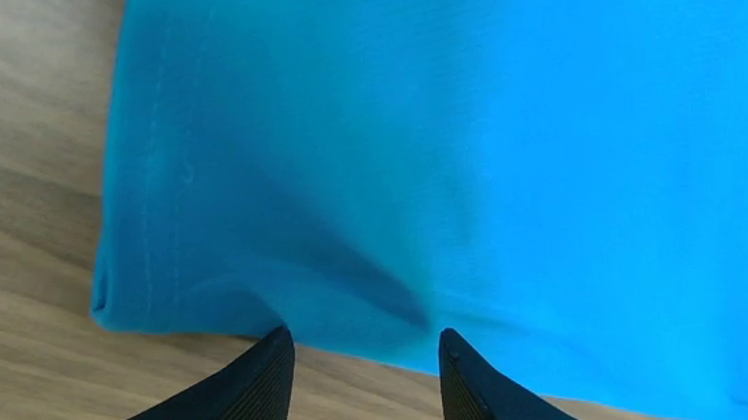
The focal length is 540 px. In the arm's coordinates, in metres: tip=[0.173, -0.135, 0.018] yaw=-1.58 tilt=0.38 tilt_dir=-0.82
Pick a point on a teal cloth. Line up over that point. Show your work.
Teal cloth: pixel (541, 146)
Where the gripper would land: (355, 326)
Offset right in the image ≈ 0.051 m
Offset up in the image ≈ 0.048 m
Image right, in the arm's axes = (cos(yaw), sin(yaw)) = (cos(-1.58), sin(-1.58)) = (-0.009, -1.000)
Image up, in the arm's axes = (-sin(yaw), cos(yaw)) = (1.000, -0.009)
Move = offset right · image right + offset up · image up = 0.051 · (-0.009, -1.000) + 0.048 · (1.000, -0.009) = (0.048, -0.051) m
Goal = tip + move = (0.173, -0.135) + (0.048, -0.051) = (0.221, -0.186) m
Distance to move = √(0.048² + (-0.051)²) = 0.070 m
Lined up before the move (within 0.02 m)? 0.070 ≥ 0.02, so no
